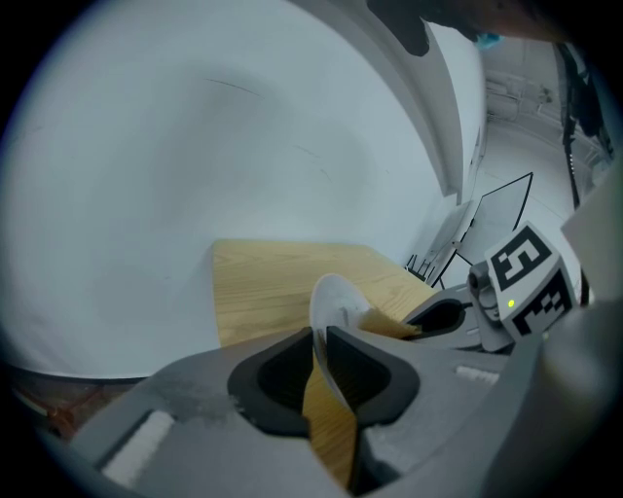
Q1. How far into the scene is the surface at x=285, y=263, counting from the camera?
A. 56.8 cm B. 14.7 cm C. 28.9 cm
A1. C. 28.9 cm

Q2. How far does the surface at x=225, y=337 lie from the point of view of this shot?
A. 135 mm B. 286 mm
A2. A. 135 mm

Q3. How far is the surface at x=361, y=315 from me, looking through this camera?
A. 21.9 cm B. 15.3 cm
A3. B. 15.3 cm

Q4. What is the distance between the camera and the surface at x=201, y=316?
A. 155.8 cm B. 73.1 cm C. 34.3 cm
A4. C. 34.3 cm

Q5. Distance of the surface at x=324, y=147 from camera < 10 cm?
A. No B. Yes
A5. A. No

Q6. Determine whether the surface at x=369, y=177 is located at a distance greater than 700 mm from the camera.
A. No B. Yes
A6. A. No

